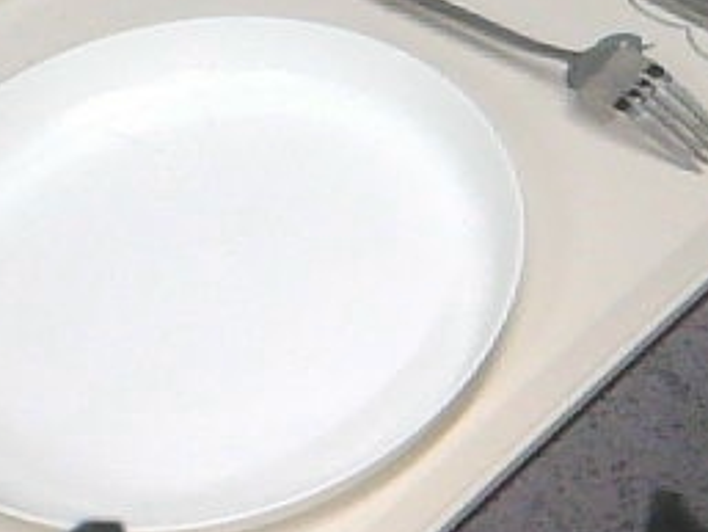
Comparing how far point (276, 409) and point (252, 15) are from the camera, the nearer is point (276, 409).
Point (158, 144) has a depth from the camera of 42.0 cm.
The z-distance from the camera to point (425, 119) is 40.1 cm.
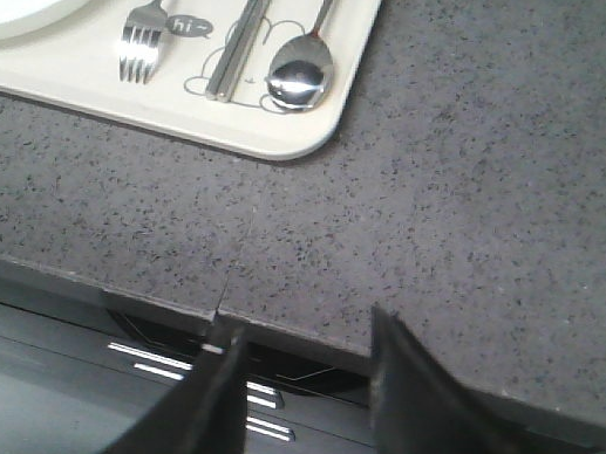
Comparing how far point (356, 21) and point (437, 442) are from the camera, the nearer is point (437, 442).
Point (517, 48) has a depth from the camera of 34.5 cm.
The z-distance from the camera to point (397, 61) is 34.5 cm.
